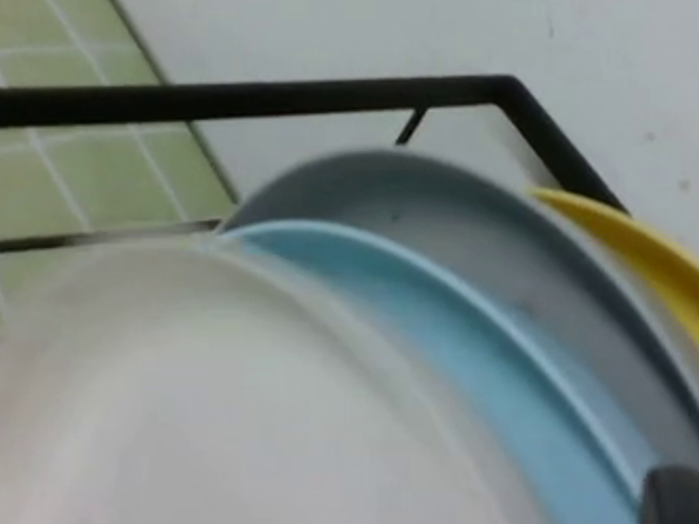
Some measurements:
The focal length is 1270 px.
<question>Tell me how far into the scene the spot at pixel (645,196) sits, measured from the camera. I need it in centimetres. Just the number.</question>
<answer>38.3</answer>
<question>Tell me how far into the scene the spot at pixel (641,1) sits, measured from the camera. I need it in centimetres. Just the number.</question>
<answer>37.3</answer>
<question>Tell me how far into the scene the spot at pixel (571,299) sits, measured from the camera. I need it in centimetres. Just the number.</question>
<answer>22.6</answer>
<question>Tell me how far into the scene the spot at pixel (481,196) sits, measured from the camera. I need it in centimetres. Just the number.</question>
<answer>24.4</answer>
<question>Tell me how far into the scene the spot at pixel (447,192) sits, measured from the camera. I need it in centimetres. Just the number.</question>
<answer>25.0</answer>
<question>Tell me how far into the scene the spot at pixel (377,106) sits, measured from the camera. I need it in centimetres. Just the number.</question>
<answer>38.3</answer>
